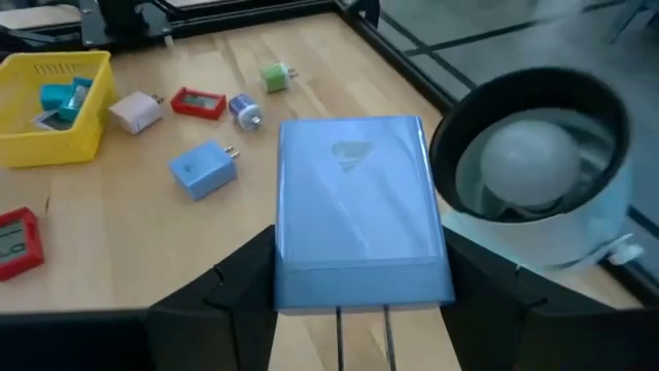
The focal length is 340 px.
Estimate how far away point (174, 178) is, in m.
0.371
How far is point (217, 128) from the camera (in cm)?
42.6
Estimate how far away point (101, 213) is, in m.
0.338
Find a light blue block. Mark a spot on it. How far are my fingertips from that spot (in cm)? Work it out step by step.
Where the fingertips would meet: at (360, 240), depth ~ 10.9 cm
Light blue block: at (358, 211), depth ~ 8.7 cm
Forward = object depth - fingertip depth = 8.7 - 10.9 = -2.2 cm
Right of the fingertips ~ -0.3 cm
Down from the fingertips ~ -1.1 cm
Distance = sqrt(forward**2 + right**2 + down**2) = sqrt((-2.2)**2 + (-0.3)**2 + (-1.1)**2) = 2.5 cm
